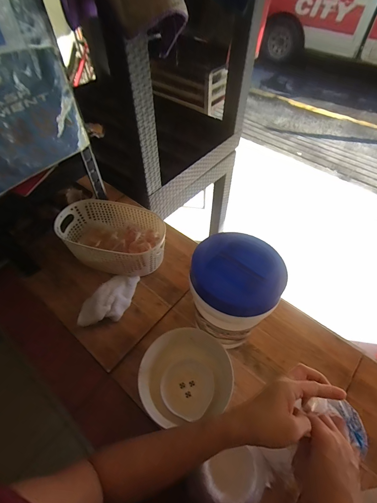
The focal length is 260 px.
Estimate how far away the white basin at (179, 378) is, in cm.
52.7
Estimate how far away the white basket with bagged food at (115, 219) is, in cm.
71.2
